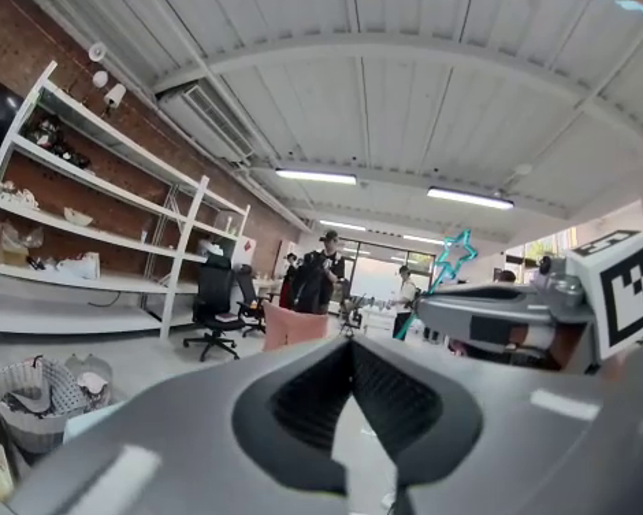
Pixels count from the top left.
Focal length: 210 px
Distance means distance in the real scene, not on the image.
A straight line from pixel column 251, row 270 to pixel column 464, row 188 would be 359 cm long.
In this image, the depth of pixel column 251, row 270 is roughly 348 cm.
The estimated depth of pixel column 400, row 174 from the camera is 263 cm.
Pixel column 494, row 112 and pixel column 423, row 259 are 385 cm apart.
